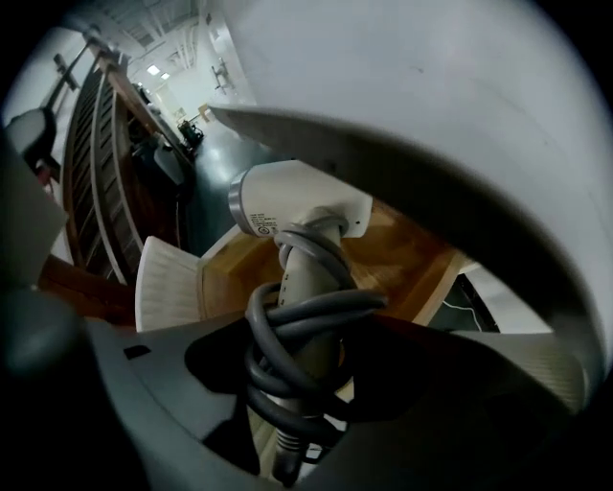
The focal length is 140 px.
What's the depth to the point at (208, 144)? around 2.00 meters
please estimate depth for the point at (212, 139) around 2.08 meters
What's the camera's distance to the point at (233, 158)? around 1.53 meters
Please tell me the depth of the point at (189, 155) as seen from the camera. around 1.76 meters
